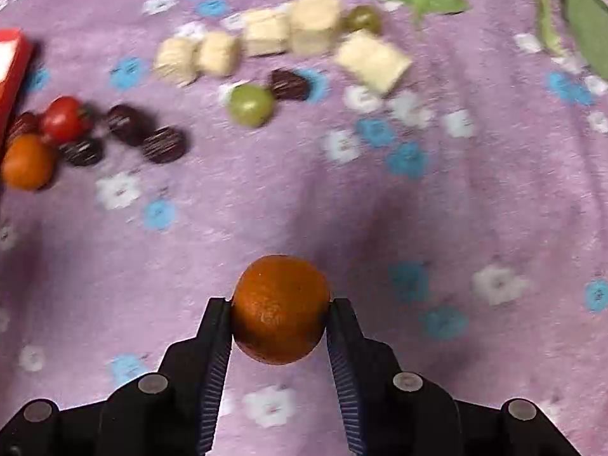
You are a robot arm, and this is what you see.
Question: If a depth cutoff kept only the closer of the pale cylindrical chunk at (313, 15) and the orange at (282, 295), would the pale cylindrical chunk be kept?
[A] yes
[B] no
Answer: B

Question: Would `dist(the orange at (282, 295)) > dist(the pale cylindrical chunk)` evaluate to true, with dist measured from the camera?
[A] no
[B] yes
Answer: A

